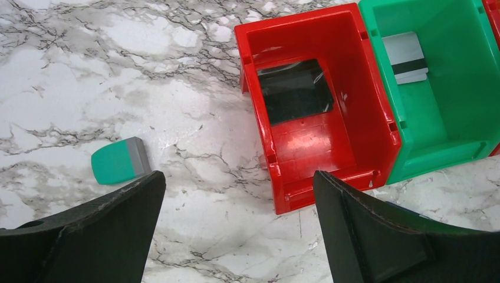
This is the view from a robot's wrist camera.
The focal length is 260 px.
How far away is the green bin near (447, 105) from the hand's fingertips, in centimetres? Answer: 28 cm
